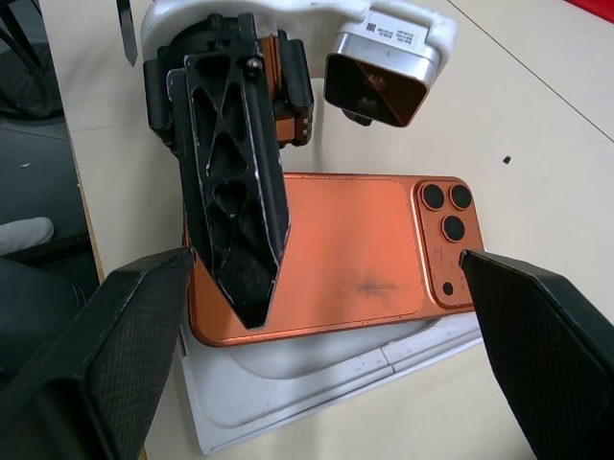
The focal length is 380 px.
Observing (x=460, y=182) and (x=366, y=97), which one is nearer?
(x=366, y=97)

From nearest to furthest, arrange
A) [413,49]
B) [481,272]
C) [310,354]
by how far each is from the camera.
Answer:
[481,272] < [413,49] < [310,354]

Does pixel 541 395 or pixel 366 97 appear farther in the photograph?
pixel 366 97

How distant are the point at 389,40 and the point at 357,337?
141 millimetres

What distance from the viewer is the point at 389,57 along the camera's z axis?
0.140m

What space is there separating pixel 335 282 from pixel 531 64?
327mm

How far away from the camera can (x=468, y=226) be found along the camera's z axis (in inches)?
8.29

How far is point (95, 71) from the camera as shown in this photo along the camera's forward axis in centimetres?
28.2

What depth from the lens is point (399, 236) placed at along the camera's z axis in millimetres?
198

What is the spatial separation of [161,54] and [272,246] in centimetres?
8.6

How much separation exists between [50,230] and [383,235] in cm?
95.0

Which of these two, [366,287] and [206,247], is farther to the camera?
[366,287]

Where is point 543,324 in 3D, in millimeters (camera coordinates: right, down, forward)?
(43, 18, 68)

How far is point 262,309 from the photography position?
0.105m

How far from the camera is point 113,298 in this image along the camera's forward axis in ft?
0.210

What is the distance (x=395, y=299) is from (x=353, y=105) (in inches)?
3.71

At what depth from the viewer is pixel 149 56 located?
140mm

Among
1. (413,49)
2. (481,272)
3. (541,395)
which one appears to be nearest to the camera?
(541,395)

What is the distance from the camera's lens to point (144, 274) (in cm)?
7.0

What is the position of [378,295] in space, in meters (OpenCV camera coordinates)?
(0.037, 0.033, 0.184)

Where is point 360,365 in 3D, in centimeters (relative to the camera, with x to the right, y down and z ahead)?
(2.9, 7.0, 19.1)

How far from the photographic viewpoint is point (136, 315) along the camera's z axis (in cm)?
6.6

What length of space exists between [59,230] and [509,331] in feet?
3.426
